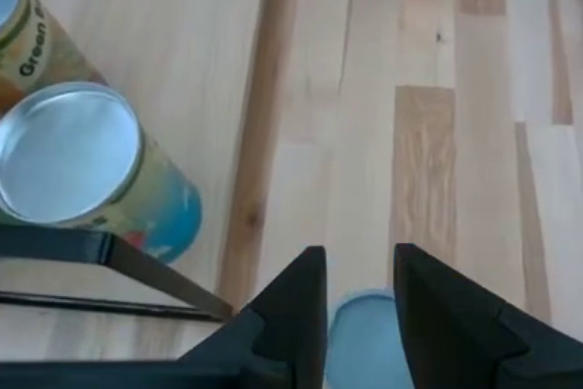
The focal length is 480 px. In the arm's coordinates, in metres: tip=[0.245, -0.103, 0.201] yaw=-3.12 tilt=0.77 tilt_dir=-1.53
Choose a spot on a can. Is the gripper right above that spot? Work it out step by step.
Can: at (365, 354)
Where the gripper would land: (341, 340)
Gap right in the picture ≈ 0.013 m
Gap up in the picture ≈ -0.007 m
Picture right, in the arm's axes = (cos(yaw), sin(yaw)) = (cos(-3.12), sin(-3.12)) = (-1.000, -0.022)
Picture up, in the arm's axes = (-sin(yaw), cos(yaw)) = (0.022, -1.000)
Move = gap right × picture right + gap up × picture up = 0.013 × (-1.000, -0.022) + (-0.007) × (0.022, -1.000) = (-0.013, 0.007) m
Target = tip + move = (0.245, -0.103) + (-0.013, 0.007) = (0.232, -0.096) m
Length of the move = √((-0.013)² + 0.007²) = 0.015 m
Lined up (within 0.02 m)? 0.015 < 0.02, so yes
